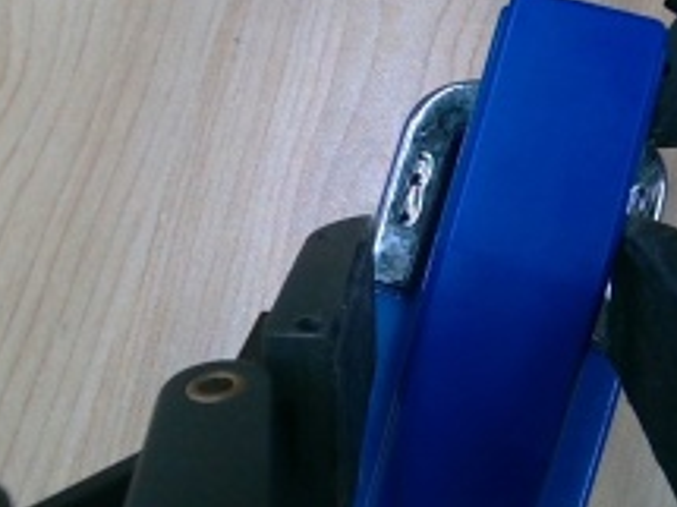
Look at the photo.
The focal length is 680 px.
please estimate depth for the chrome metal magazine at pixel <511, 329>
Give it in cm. 7.8 centimeters
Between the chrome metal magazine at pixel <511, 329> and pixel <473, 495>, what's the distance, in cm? 2.0 centimeters
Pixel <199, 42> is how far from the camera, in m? 0.164 meters
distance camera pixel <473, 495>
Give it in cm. 8.0 centimeters
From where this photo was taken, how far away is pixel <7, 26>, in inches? 6.8 inches
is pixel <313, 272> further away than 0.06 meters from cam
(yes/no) yes
